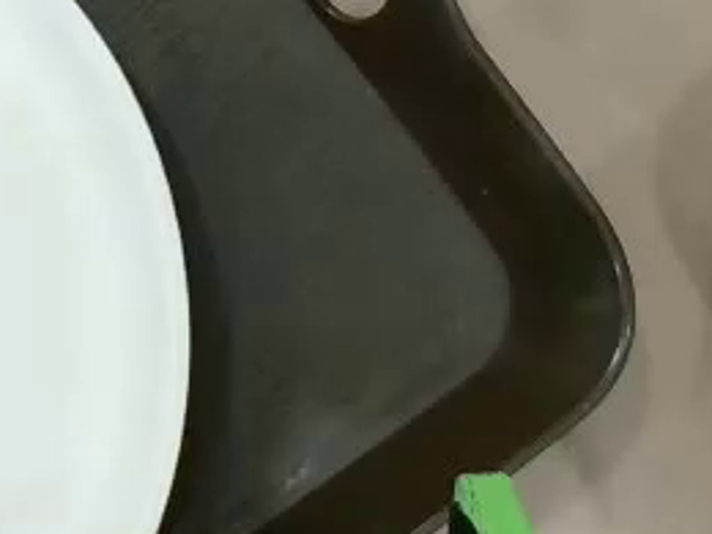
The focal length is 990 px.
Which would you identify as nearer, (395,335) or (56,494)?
(56,494)

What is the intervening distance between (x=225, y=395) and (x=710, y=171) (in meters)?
0.139

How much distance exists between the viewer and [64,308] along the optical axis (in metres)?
0.220

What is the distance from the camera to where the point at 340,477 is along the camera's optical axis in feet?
0.779

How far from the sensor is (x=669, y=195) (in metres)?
0.253

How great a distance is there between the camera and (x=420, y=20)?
232 mm

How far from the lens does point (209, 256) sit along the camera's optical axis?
0.241 m

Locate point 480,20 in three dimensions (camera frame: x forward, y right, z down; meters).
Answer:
(0.252, 0.034, -0.063)

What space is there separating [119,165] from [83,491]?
2.95 inches

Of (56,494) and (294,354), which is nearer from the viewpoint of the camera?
(56,494)

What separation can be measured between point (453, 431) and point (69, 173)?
10.8 cm

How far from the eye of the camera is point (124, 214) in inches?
8.58

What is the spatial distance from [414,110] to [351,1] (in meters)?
0.034

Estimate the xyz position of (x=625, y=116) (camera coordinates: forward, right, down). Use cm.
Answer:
(25.3, 7.1, -3.8)

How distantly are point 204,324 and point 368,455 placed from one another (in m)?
0.051

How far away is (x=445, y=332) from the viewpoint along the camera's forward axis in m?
0.244

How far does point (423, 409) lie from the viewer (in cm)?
24.2

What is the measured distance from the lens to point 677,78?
0.837 ft

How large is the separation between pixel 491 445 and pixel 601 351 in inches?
1.28

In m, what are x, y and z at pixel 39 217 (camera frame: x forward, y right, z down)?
(0.221, -0.073, -0.011)
